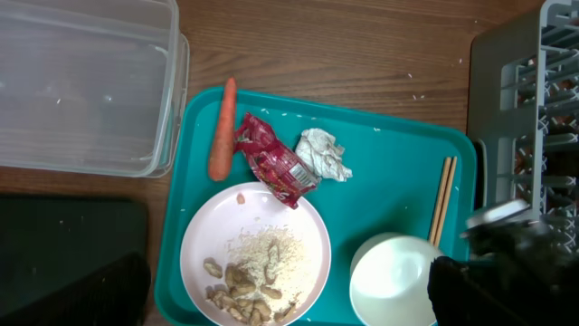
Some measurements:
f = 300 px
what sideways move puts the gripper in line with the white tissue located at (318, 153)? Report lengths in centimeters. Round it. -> right by 4 centimeters
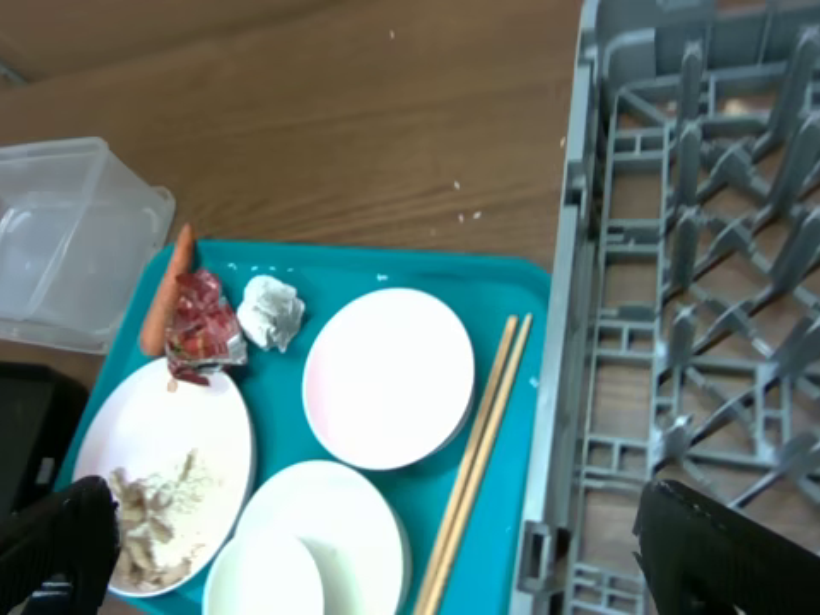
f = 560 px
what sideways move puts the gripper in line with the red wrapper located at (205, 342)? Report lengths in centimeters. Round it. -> left by 15 centimeters
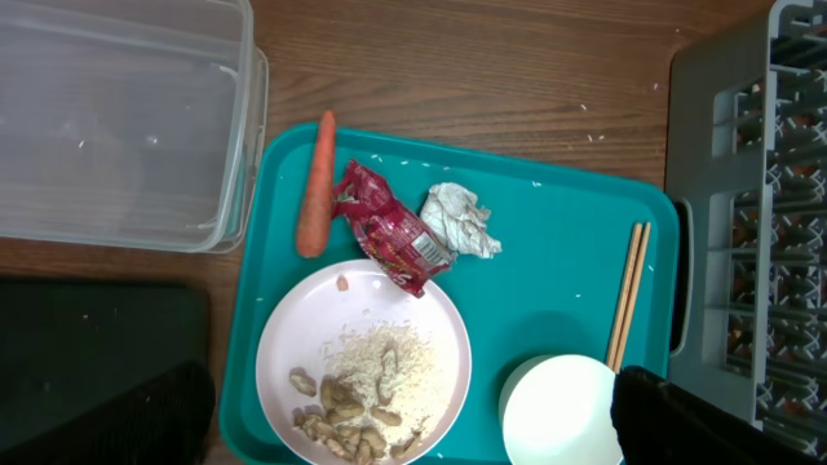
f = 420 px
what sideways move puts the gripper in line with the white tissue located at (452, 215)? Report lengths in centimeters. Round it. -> right by 3 centimeters
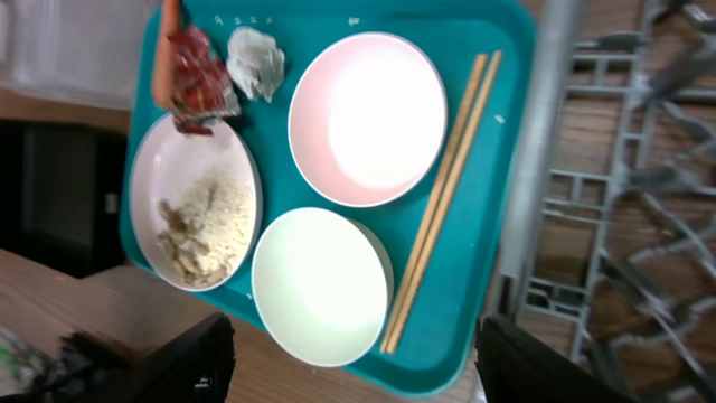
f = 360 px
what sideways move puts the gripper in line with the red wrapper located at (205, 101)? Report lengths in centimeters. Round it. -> left by 15 centimeters
